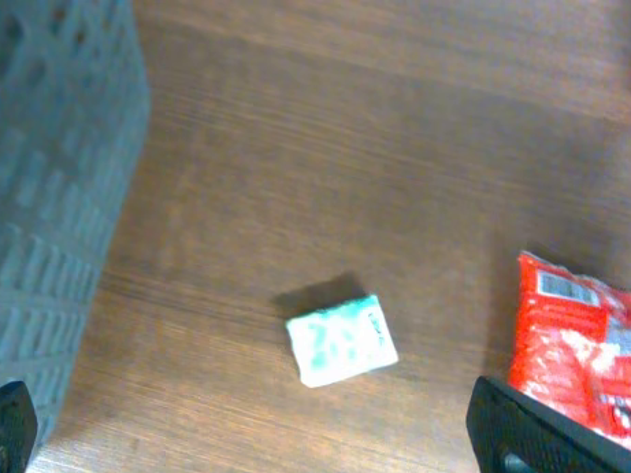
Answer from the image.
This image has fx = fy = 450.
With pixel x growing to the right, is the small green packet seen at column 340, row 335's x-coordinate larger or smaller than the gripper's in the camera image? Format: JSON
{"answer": "larger"}
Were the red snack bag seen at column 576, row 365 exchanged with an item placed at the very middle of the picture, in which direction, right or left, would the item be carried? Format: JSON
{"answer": "right"}
